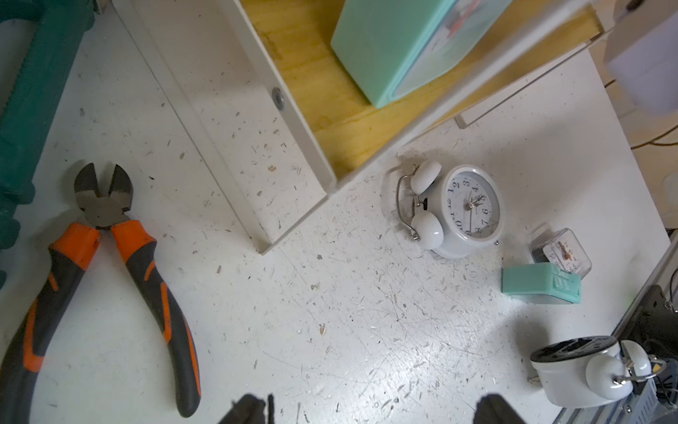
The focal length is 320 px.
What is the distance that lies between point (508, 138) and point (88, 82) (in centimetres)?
44.0

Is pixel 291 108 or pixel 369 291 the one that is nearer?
pixel 291 108

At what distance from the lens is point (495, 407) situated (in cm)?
7.9

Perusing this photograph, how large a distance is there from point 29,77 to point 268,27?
0.161 m

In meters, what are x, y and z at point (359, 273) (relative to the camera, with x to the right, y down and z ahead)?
(0.020, 0.052, 0.286)

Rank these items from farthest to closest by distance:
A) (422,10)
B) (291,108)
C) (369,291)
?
(369,291), (291,108), (422,10)

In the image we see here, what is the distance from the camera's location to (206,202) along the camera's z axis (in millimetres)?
251

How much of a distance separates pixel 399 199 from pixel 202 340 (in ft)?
0.673

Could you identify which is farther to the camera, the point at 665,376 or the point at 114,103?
the point at 665,376

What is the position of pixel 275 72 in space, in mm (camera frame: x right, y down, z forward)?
(-21, -45, 116)

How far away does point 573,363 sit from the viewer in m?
0.281

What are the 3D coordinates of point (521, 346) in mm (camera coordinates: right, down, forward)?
(210, 145, 344)

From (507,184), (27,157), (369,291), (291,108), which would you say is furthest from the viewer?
(507,184)

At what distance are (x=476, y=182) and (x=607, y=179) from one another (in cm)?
37.5

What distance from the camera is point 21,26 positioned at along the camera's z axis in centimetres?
23.2

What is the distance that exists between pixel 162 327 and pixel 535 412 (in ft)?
1.237

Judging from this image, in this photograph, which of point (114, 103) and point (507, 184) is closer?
point (114, 103)

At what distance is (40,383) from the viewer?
194 mm

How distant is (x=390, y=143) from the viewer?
0.088m

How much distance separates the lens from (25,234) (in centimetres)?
20.8

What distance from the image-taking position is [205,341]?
228 millimetres

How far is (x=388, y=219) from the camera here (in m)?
0.313
